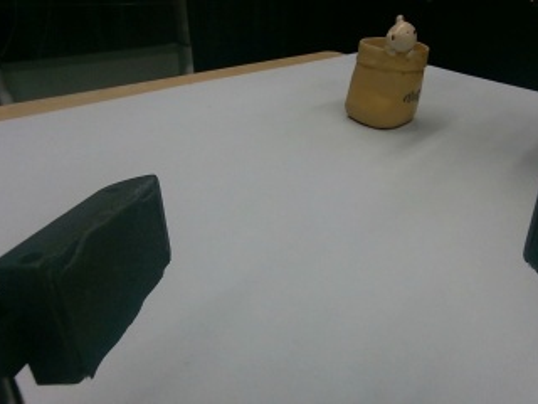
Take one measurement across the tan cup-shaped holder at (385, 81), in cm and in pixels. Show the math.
Real span ≈ 7.2 cm
Opposite edges: (355, 64), (422, 79)
Apparent span = √((422 − 355)² + (79 − 64)²) = 69 px
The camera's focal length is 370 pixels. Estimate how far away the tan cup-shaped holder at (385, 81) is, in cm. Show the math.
Distance = focal length × real span / apparent span = 370 × 7.2 / 69 = 38.6 cm
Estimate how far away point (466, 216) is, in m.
0.270
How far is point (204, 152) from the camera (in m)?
0.316
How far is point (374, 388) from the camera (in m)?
0.155
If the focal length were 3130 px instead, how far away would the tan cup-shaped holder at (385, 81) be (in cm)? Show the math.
Distance = focal length × real span / apparent span = 3130 × 7.2 / 69 = 326.6 cm
